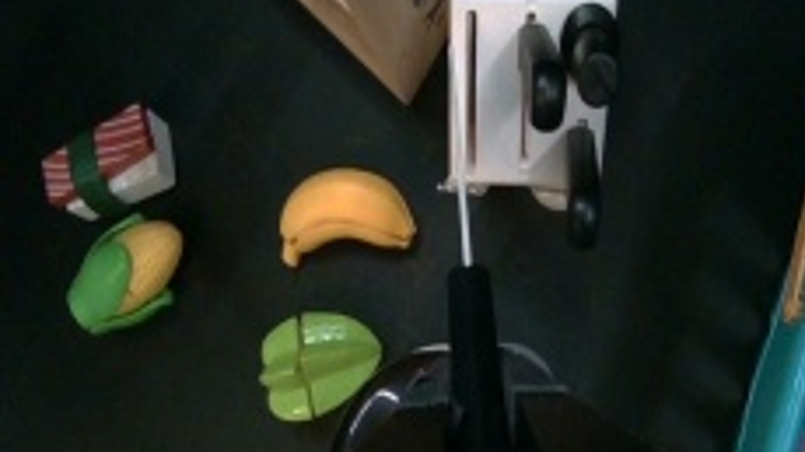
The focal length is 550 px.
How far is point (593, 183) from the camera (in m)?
0.20
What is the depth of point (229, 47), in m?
0.39
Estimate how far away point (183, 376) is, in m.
0.38
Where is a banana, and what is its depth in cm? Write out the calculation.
Position in the image: (330, 204)
Edge pixels: (282, 221), (403, 202)
Span in pixels = √((403 − 282)² + (221 − 202)²) = 122 px
Actual span ≈ 7.9 cm
Depth = focal length × actual span / span in pixels = 550 × 7.9 / 122 = 35.6 cm
